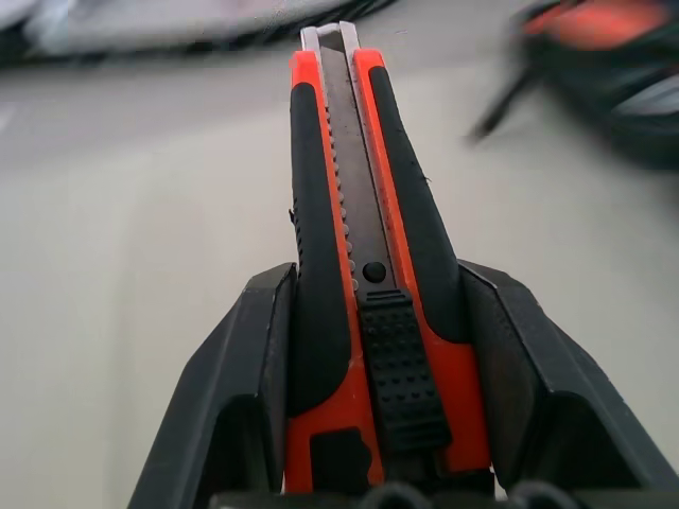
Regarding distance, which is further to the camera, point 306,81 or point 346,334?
point 306,81

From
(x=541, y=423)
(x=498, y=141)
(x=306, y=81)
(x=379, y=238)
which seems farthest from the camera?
(x=498, y=141)

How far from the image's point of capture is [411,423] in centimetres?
7.0

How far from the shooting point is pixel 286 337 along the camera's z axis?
0.08 meters

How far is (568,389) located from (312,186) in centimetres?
6.8

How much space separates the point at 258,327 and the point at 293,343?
1.2cm

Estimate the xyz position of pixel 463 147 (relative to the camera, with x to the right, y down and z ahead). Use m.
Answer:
(0.064, -0.057, 0.217)

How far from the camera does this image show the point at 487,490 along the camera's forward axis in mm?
68

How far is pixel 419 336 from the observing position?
0.08 m

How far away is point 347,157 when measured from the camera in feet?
0.37

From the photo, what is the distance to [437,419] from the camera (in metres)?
0.07

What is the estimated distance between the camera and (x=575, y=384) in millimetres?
59

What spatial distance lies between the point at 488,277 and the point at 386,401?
2.9 cm

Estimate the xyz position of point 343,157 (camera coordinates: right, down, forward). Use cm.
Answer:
(0.1, -2.7, 11.2)

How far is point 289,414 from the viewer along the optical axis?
0.07m

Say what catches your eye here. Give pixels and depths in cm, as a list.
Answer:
- utility knife (361, 213): 10.2 cm

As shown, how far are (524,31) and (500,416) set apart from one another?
240 millimetres

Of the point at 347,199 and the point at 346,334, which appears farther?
the point at 347,199
